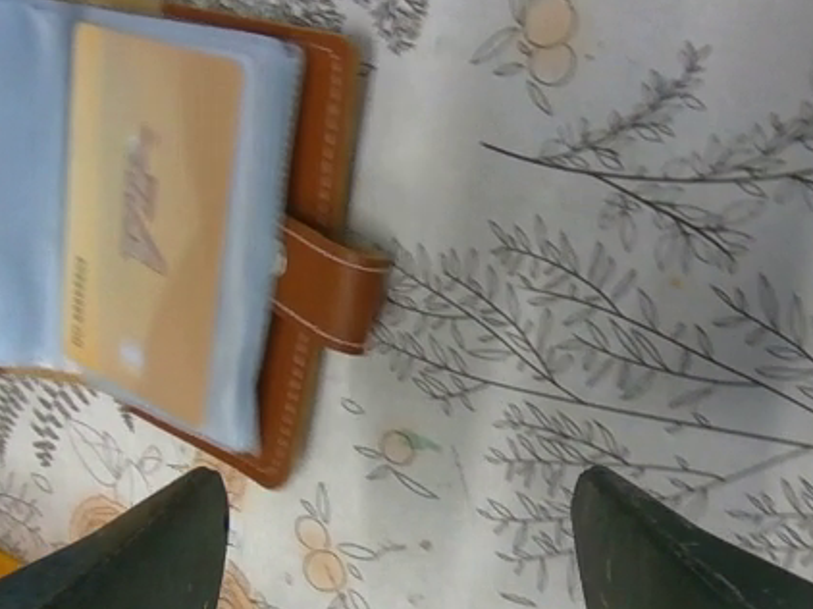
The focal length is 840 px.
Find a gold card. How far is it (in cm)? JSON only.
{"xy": [153, 89], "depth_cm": 18.4}
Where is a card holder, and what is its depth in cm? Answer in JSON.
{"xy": [330, 286], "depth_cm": 17.8}
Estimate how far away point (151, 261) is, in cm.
19.7
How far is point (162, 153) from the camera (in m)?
0.187
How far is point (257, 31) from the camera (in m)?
0.179
